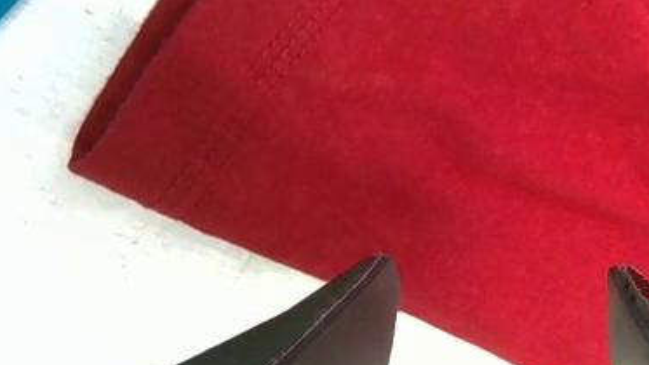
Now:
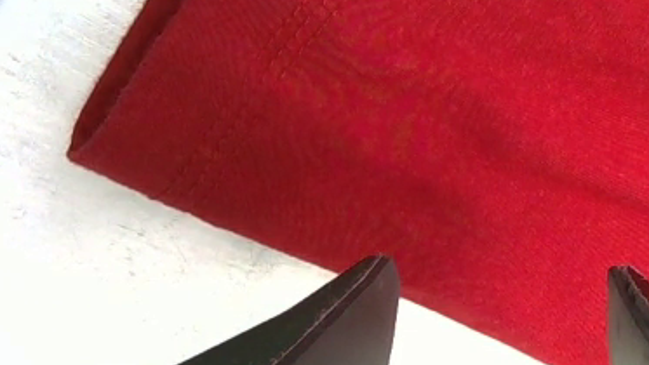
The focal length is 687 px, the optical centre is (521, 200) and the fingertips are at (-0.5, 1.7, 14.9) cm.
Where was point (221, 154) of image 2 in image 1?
[211, 165]
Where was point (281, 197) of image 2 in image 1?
[267, 206]
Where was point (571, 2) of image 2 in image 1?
[538, 24]
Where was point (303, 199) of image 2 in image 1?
[288, 208]
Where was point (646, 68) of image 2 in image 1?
[611, 86]
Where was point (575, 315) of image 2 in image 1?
[548, 321]
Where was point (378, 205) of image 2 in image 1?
[358, 215]
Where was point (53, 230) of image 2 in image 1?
[53, 237]
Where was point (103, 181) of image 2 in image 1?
[101, 191]
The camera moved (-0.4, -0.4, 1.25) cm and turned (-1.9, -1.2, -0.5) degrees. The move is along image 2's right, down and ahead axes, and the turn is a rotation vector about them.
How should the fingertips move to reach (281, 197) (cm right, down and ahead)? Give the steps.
Same point in image 1: (267, 206)
Lens distortion: small
Corrected for the turn = (267, 206) rotated by (1.9, 1.2, 0.5) degrees = (283, 181)
Shift in y = 181 - 197 = -16 px
Pixels from centre = 181 - 200 = -19 px
Depth = (focal length * move down - pixels from centre * move ahead) / shift = (687 * (-0.4) - (-19) * 1.25) / (-16) = (-274.8 - (-23.75)) / (-16) = -251.05 / (-16) = 15.7 cm
Right of the camera = (x - centre x) * depth / focal length = (281 - 521) * 15.7 / 687 = -5.5 cm
Down from the camera = (y - centre y) * depth / focal length = (197 - 200) * 15.7 / 687 = -0.1 cm
From the fingertips = (right, down, depth) - fingertips = (-5.5, -0.1, 15.7) - (-0.5, 1.7, 14.9) = (-5.0, -1.8, 0.8) cm
Is that point where the fingertips would close? no
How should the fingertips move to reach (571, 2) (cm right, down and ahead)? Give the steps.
Same point in image 1: (538, 24)
Lens distortion: small
Corrected for the turn = (538, 24) rotated by (1.9, 1.2, 0.5) degrees = (554, 0)
Shift in x = 554 - 571 = -17 px
Pixels from centre = 554 - 521 = 33 px
Depth = (focal length * move right - pixels from centre * move ahead) / shift = (687 * (-0.4) - 33 * 1.25) / (-17) = (-274.8 - 41.25) / (-17) = -316.05 / (-17) = 18.6 cm
Right of the camera = (x - centre x) * depth / focal length = (571 - 521) * 18.6 / 687 = 1.4 cm
Down from the camera = (y - centre y) * depth / focal length = (2 - 200) * 18.6 / 687 = -5.4 cm
From the fingertips = (right, down, depth) - fingertips = (1.4, -5.4, 18.6) - (-0.5, 1.7, 14.9) = (1.9, -7.1, 3.7) cm
Is that point where the fingertips would close? no
